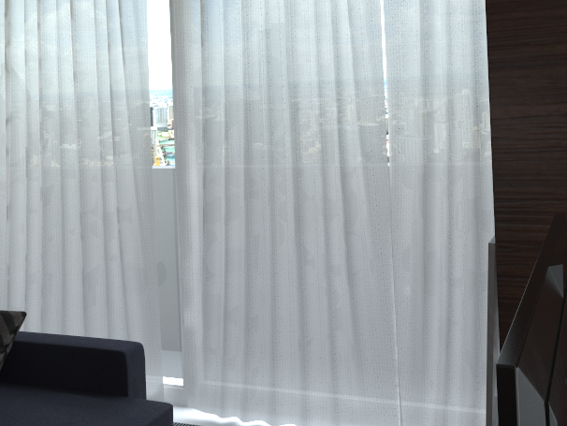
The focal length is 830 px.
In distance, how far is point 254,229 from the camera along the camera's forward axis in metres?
4.18

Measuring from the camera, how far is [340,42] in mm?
3898

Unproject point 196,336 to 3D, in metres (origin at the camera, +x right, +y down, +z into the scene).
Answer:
(-0.45, 0.64, 4.40)

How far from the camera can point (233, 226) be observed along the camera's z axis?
425cm

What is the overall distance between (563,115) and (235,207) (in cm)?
240

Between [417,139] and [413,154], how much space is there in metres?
0.07

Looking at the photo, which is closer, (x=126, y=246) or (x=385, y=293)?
(x=385, y=293)

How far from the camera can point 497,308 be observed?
7.47ft

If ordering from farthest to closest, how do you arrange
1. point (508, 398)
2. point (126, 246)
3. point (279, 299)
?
point (126, 246) > point (279, 299) > point (508, 398)

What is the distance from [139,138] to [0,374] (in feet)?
4.54

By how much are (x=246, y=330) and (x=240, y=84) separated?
4.07ft

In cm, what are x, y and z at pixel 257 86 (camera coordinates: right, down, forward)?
(-13, -63, 411)

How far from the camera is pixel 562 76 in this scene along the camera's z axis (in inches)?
79.9

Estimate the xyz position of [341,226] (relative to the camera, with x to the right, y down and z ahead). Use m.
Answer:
(0.28, 0.06, 4.06)

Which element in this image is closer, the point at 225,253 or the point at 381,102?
the point at 381,102

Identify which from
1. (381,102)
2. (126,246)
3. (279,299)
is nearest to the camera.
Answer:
(381,102)

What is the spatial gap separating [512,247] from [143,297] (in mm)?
2792

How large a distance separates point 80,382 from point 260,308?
941 millimetres

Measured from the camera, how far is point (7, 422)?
3.47 metres

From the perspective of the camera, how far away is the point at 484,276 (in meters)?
3.82

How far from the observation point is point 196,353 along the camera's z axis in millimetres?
4410

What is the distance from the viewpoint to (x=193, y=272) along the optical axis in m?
4.37

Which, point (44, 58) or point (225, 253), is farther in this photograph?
point (44, 58)
